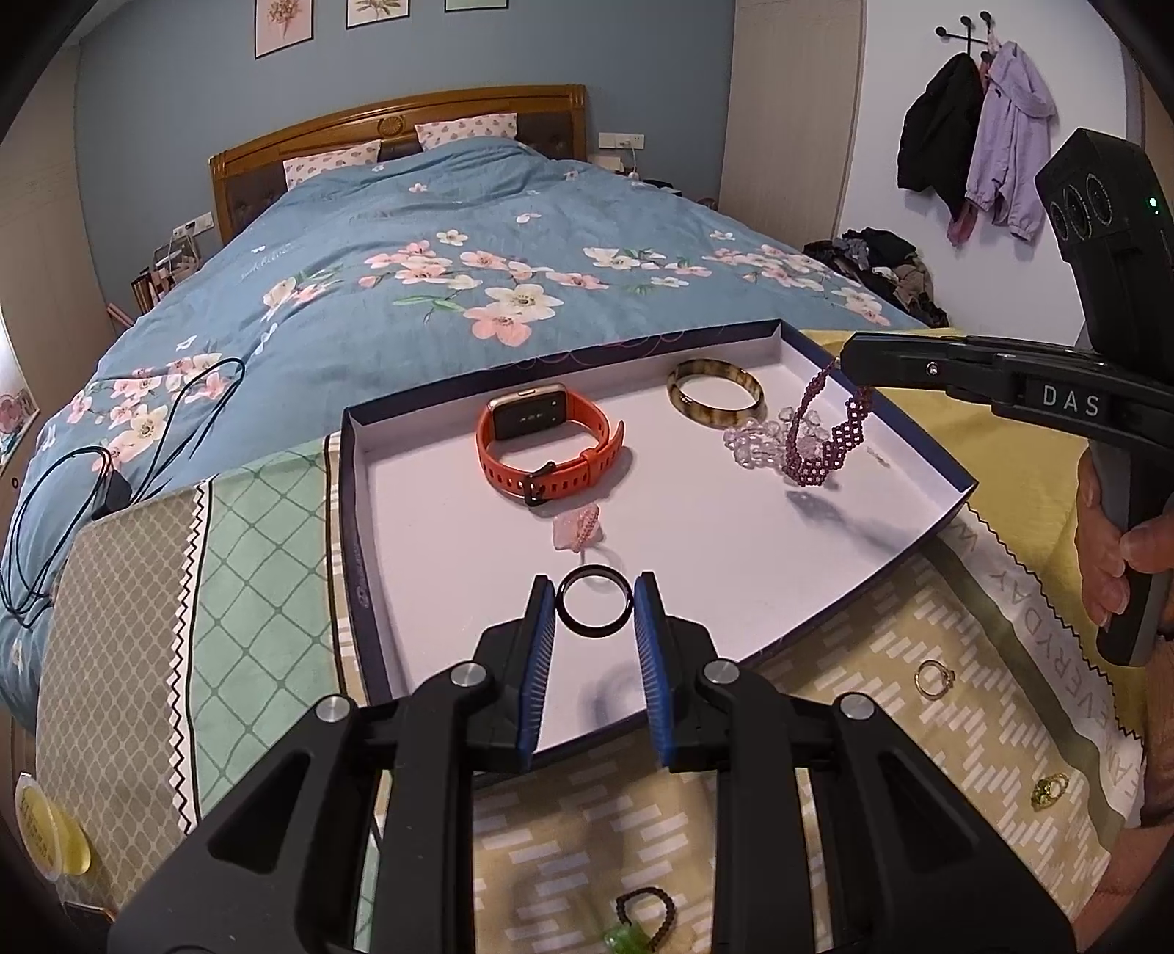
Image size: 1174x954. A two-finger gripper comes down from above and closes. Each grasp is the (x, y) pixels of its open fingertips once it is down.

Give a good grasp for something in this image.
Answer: [[463, 454], [641, 445]]

